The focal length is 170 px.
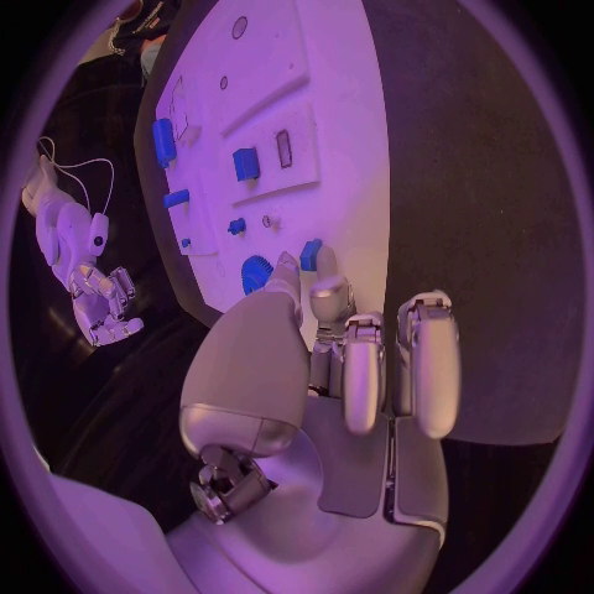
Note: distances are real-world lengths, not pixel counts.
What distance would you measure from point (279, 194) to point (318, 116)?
6.9 centimetres

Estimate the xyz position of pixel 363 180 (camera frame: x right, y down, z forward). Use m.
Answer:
(0.047, -0.070, 0.110)

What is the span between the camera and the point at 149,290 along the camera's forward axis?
2.383 feet

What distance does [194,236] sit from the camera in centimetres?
25.5

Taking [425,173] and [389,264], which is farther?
[389,264]

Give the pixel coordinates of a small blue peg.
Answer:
(309, 254)

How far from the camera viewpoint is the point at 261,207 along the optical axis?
0.170 metres

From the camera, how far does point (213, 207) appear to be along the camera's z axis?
0.698ft

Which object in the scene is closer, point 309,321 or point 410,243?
point 410,243

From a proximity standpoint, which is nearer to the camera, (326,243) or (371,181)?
(371,181)

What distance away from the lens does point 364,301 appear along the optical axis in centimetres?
15.3

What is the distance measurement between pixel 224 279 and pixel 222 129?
192 millimetres

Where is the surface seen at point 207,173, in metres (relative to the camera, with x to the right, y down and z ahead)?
(-0.128, -0.136, 0.189)

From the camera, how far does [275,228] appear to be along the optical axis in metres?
0.173

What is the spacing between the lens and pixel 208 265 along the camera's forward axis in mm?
294

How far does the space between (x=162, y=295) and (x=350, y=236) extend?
110.3 cm

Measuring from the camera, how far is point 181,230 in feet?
0.912

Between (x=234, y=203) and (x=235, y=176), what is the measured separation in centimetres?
3.2
